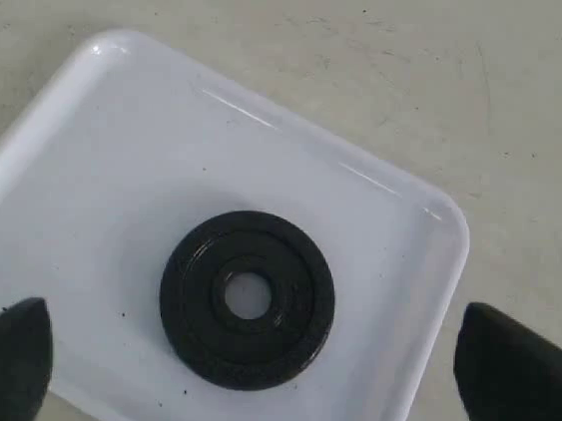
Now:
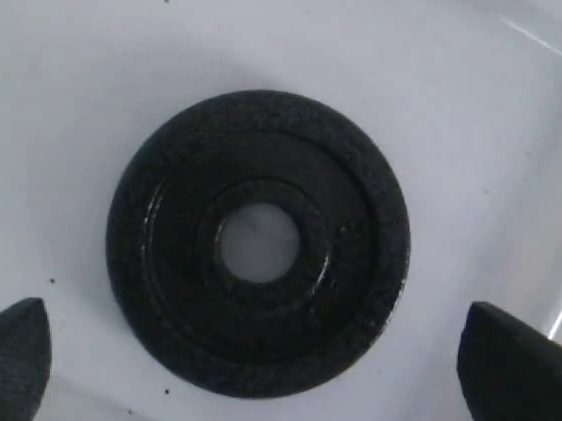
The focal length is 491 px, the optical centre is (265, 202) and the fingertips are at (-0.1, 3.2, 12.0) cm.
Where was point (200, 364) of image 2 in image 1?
[209, 362]
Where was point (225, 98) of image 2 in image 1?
[231, 213]
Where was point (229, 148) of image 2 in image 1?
[232, 238]
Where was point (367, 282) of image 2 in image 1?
[310, 318]
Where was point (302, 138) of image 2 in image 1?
[273, 235]
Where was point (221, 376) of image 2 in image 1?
[221, 370]
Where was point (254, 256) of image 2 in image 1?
[244, 304]
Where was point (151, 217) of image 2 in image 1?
[186, 274]
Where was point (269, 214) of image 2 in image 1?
[253, 280]
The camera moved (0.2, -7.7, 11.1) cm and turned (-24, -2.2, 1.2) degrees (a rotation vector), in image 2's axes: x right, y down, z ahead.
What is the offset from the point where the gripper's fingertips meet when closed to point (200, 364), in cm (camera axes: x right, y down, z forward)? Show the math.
In image 1: (209, 362)
Lens distortion: small
With the camera's turn undone = (209, 362) rotated by (24, 2.2, -1.2) degrees = (231, 152)
Shift in y = 152 − 364 = -212 px
Pixels from centre = 152 − 202 = -50 px
Depth = (focal length × move down − pixels from centre × move ahead) / shift = (491 × (-7.7) − (-50) × 11.1) / (-212) = (-3780.7 − (-555)) / (-212) = -3225.7 / (-212) = 15.2 cm
Right of the camera = (x − centre x) × depth / focal length = (200 − 265) × 15.2 / 491 = -2.0 cm
Down from the camera = (y − centre y) × depth / focal length = (364 − 202) × 15.2 / 491 = 5.0 cm
Offset = (right, down, depth) − fingertips = (-2.0, 5.0, 15.2) − (-0.1, 3.2, 12.0) = (-1.9, 1.8, 3.2) cm
Is that point where the fingertips would close? no
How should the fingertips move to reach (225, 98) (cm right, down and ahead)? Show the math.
In image 1: (231, 213)
Lens distortion: small
With the camera's turn undone = (231, 213) rotated by (24, 2.2, -1.2) degrees = (246, -3)
Shift in y = -3 − 98 = -101 px
Pixels from centre = -3 − 202 = -205 px
Depth = (focal length × move down − pixels from centre × move ahead) / shift = (491 × (-7.7) − (-205) × 11.1) / (-101) = (-3780.7 − (-2275.5)) / (-101) = -1505.2 / (-101) = 14.9 cm
Right of the camera = (x − centre x) × depth / focal length = (225 − 265) × 14.9 / 491 = -1.2 cm
Down from the camera = (y − centre y) × depth / focal length = (98 − 202) × 14.9 / 491 = -3.2 cm
Offset = (right, down, depth) − fingertips = (-1.2, -3.2, 14.9) − (-0.1, 3.2, 12.0) = (-1.1, -6.4, 2.9) cm
Is that point where the fingertips would close? no
